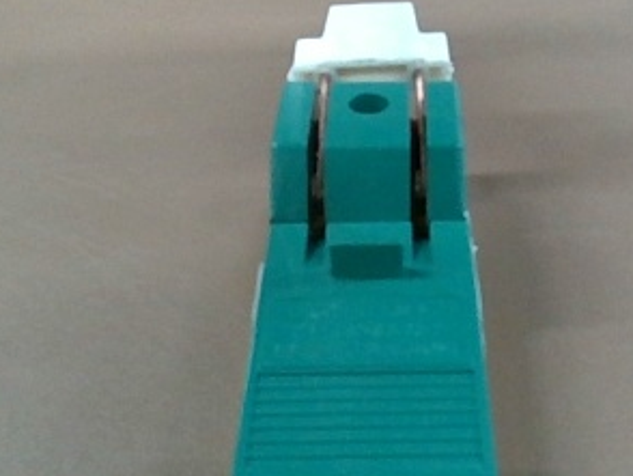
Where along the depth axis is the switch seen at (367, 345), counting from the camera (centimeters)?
~15.3 cm
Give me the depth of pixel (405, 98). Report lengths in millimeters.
~187 mm
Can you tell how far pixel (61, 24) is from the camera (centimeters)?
~34.1 cm
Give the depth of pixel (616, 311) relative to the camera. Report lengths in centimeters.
~19.8 cm
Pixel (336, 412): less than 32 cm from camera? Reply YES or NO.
YES
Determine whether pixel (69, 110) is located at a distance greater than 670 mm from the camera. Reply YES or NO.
NO
